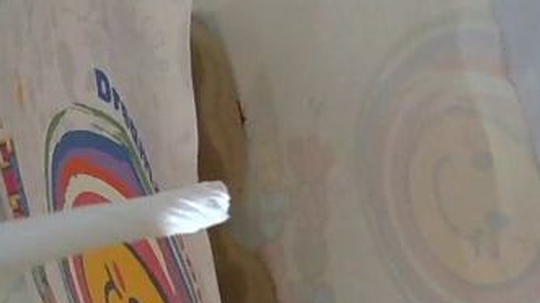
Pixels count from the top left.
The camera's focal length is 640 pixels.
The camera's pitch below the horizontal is 61°.
